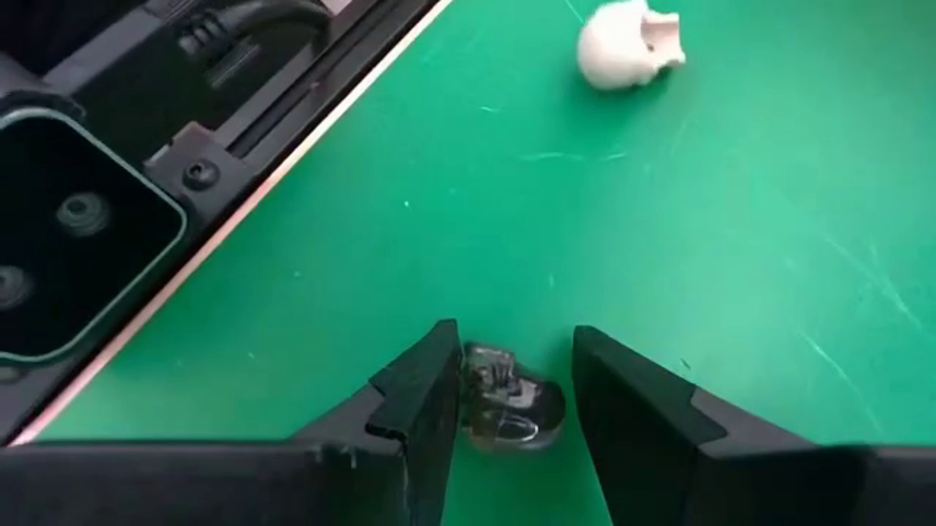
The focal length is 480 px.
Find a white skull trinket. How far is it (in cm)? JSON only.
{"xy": [629, 44], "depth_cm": 11.7}
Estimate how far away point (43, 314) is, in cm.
8.9
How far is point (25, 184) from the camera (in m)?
0.078
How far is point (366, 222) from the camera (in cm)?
11.8
